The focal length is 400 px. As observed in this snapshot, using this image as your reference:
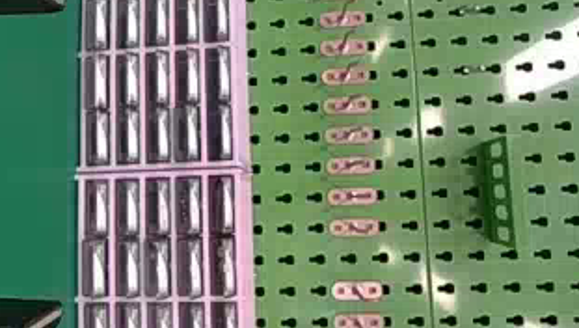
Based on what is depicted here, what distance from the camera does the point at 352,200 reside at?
66.5 centimetres

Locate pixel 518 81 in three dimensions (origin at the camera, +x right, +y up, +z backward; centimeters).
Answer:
(36.9, 13.5, -67.7)

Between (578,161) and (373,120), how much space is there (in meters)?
0.323

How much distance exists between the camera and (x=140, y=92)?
526 millimetres

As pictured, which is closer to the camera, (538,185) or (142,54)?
(142,54)

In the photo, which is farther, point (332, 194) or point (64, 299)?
point (332, 194)

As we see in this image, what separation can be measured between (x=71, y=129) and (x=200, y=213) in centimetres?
20.9

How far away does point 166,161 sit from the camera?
0.519m

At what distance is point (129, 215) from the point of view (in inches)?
20.03

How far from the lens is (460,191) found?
2.181 ft

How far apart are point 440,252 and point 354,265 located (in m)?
0.135

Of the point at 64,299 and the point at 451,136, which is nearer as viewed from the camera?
the point at 64,299

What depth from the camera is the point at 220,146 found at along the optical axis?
52.3 centimetres

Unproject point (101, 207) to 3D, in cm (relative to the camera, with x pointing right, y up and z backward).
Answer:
(-24.7, -5.8, -51.0)

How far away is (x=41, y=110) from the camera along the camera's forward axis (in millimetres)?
449

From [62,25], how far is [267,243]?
438 millimetres

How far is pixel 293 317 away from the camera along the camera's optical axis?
657mm

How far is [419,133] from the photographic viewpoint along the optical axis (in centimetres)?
67.3

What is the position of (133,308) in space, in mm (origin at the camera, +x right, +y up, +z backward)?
(-200, -185, -501)

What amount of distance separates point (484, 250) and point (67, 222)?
24.24 inches

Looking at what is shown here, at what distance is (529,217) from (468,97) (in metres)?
0.210
